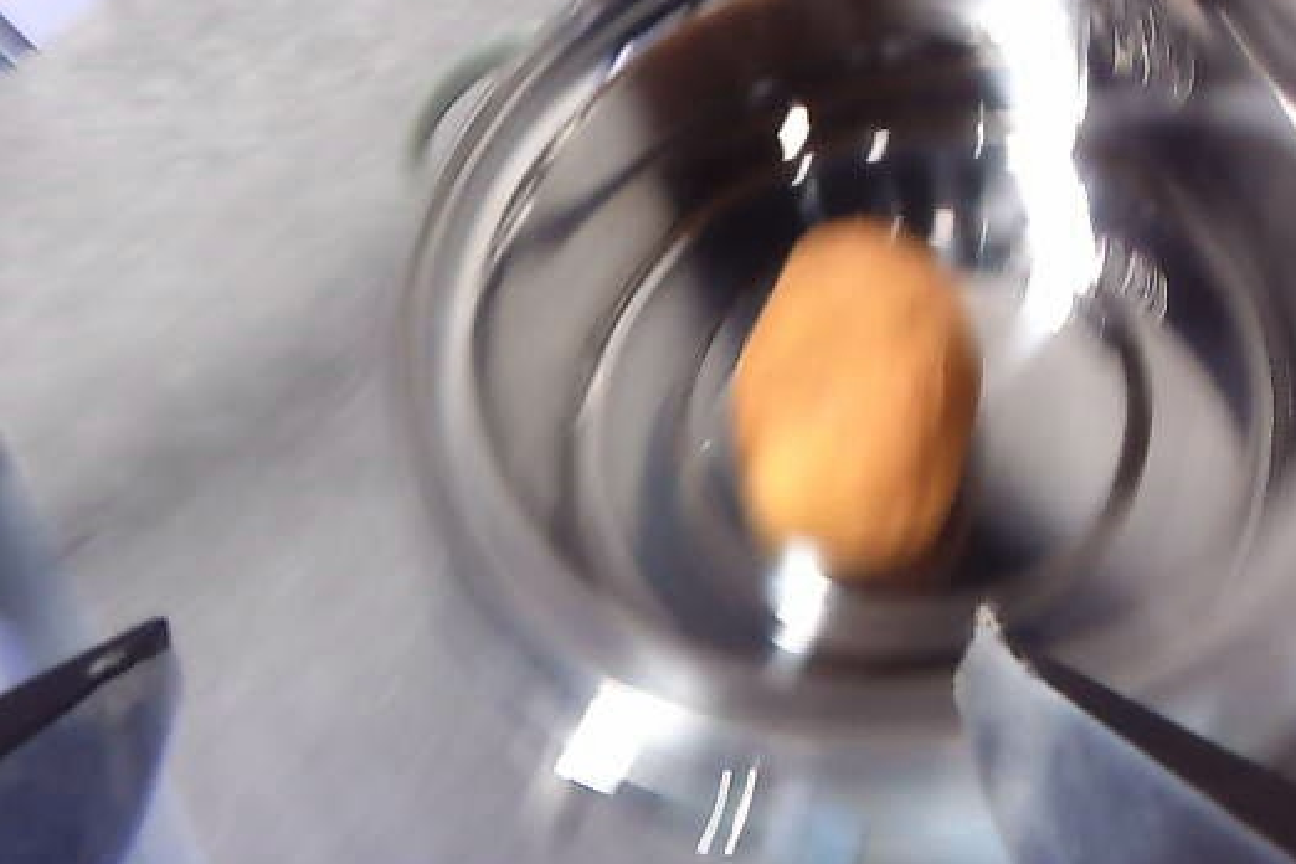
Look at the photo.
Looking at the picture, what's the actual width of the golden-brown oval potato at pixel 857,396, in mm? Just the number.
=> 62
